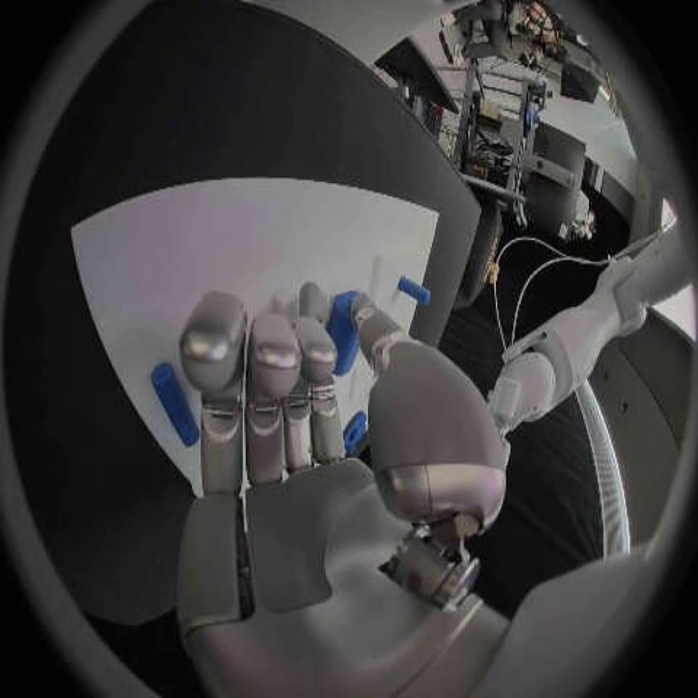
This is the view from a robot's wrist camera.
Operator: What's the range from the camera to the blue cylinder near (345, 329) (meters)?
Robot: ~0.155 metres
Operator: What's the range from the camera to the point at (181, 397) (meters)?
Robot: ~0.091 metres
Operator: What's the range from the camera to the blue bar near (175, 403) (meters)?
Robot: ~0.087 metres
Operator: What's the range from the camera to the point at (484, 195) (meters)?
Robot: ~0.925 metres
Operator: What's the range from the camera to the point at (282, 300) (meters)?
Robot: ~0.136 metres
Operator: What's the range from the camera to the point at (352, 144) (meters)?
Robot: ~0.119 metres
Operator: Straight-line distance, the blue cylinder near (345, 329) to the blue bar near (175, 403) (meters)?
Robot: ~0.126 metres
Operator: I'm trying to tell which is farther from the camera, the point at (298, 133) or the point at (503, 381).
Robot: the point at (503, 381)
